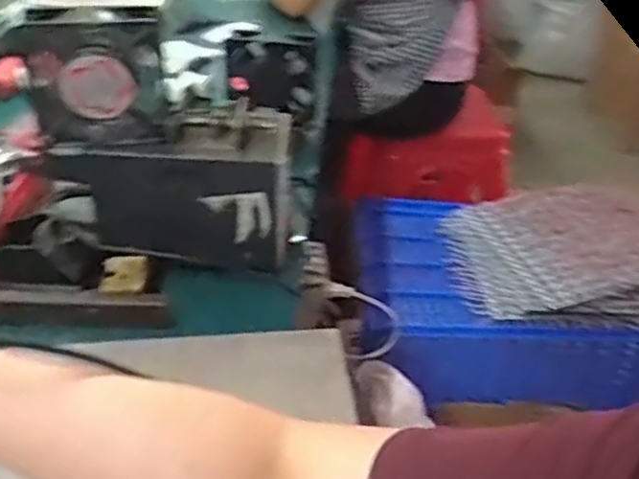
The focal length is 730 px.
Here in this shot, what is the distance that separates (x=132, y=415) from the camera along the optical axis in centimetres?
39.1

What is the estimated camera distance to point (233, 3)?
62.29 inches

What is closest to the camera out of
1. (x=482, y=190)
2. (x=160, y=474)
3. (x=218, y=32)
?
(x=160, y=474)

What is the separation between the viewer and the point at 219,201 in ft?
2.342

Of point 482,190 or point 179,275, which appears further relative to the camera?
point 482,190

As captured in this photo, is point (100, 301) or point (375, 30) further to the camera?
point (375, 30)

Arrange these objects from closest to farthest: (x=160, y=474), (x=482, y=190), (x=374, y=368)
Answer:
1. (x=160, y=474)
2. (x=374, y=368)
3. (x=482, y=190)

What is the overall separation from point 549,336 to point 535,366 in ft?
0.195

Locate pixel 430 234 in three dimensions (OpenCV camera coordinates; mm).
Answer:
(210, -10, 1380)

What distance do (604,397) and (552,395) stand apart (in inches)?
3.62

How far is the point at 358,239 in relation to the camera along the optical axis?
1.349 metres

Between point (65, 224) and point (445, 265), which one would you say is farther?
point (445, 265)

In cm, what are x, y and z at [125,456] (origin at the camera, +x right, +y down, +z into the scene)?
(-10.3, 11.5, 38.8)

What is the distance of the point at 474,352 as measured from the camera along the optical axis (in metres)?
1.180

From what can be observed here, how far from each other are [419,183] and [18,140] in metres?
1.259

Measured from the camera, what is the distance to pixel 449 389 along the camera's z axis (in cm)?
123.1

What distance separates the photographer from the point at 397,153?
5.625 ft

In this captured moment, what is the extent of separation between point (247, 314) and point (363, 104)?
2.984ft

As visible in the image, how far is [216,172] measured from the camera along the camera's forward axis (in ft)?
2.245

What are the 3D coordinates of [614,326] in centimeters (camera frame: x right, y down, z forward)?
(47.6, 14.0, 117.9)

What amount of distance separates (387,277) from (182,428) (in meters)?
0.940

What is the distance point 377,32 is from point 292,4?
0.322 metres

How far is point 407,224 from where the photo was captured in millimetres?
1396
